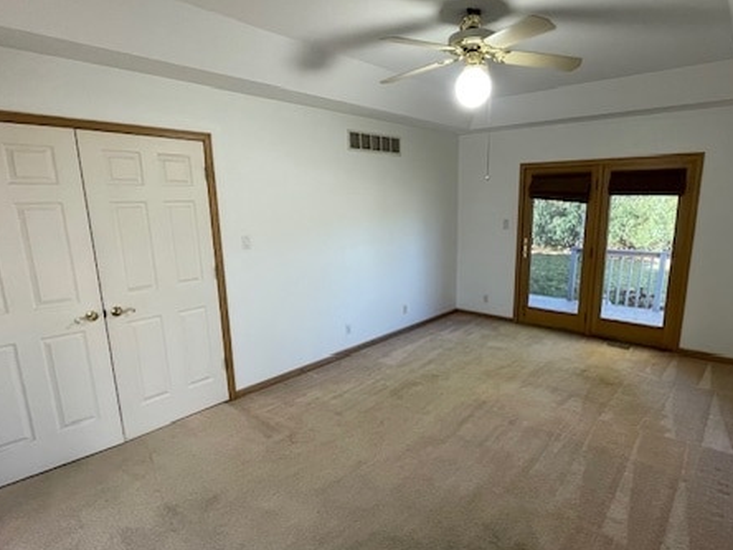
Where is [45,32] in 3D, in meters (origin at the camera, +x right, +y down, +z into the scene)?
(-1.56, -1.19, 2.31)

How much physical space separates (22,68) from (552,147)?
4683 mm

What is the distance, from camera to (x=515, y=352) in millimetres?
4399

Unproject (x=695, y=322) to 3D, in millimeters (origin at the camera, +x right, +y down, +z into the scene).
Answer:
(3426, 499, 3926)

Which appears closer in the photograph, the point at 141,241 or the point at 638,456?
the point at 638,456

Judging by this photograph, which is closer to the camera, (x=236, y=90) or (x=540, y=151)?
(x=236, y=90)

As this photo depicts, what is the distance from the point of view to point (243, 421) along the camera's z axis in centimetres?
331

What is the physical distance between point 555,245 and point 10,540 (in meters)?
5.29

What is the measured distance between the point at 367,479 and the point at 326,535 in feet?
1.52

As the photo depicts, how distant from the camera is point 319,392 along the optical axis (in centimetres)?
373

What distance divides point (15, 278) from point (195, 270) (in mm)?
1016

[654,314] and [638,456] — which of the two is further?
[654,314]

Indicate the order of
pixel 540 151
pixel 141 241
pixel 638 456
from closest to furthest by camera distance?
pixel 638 456
pixel 141 241
pixel 540 151

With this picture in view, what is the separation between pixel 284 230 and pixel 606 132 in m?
3.57

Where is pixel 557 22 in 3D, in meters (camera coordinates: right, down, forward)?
(1.23, -1.60, 2.58)

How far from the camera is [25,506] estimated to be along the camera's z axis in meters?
2.55

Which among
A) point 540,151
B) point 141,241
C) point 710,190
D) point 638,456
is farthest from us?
point 540,151

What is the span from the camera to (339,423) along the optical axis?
3.18m

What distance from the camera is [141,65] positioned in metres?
2.78

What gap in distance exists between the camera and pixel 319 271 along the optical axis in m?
4.21

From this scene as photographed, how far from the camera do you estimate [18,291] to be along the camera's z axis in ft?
8.82

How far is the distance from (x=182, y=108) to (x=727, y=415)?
4660 mm

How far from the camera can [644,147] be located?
4.09 meters
